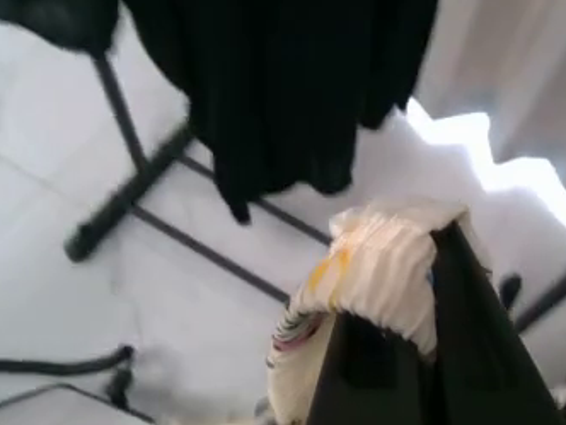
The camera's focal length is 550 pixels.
is the surface at (317, 70) more distant from the lens than the surface at (103, 275)
Reply YES or NO. NO
How far does the surface at (103, 275) sit from the surface at (157, 340) (cm)? 16
From where this photo was taken, how far away is the surface at (157, 340) (cm)? 95
What distance separates the surface at (399, 190) from the camera (cm)? 107
What distance separates the surface at (549, 186) from the surface at (399, 190) (cm)? 31
What distance separates the surface at (549, 186) from the camera (cm)? 105
